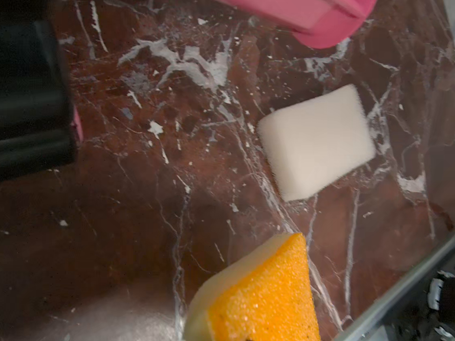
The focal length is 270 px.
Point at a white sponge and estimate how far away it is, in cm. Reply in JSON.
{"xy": [316, 138], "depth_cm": 23.3}
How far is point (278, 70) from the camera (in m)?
0.254
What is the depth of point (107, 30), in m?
0.182
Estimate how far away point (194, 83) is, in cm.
21.0
